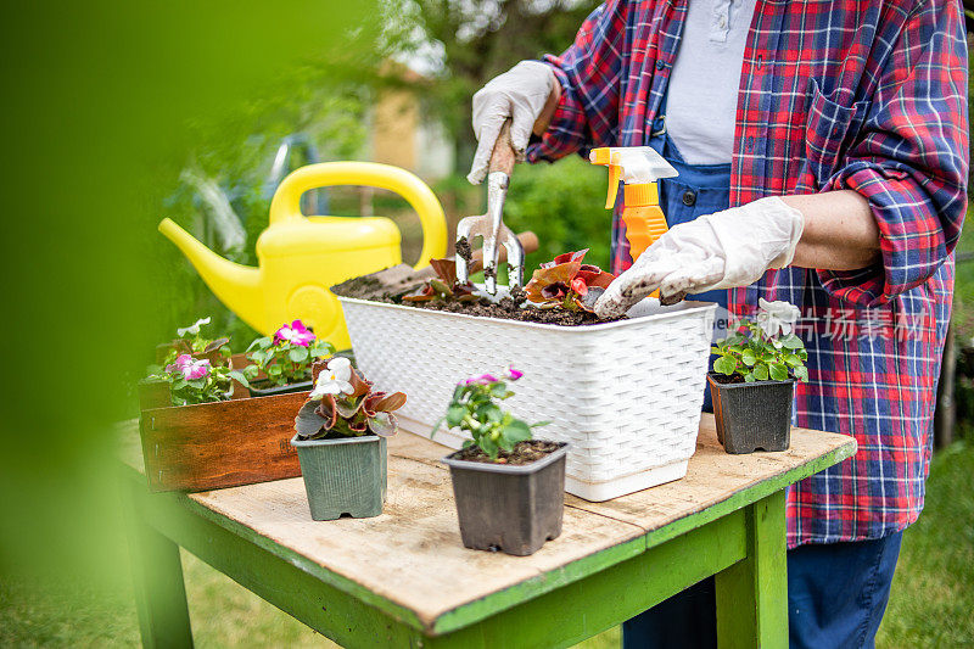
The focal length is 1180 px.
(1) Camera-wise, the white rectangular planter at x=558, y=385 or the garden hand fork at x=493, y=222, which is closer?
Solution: white rectangular planter
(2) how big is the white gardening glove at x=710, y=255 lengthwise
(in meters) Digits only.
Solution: 0.25
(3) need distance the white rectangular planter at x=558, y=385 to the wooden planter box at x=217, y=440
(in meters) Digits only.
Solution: 0.40
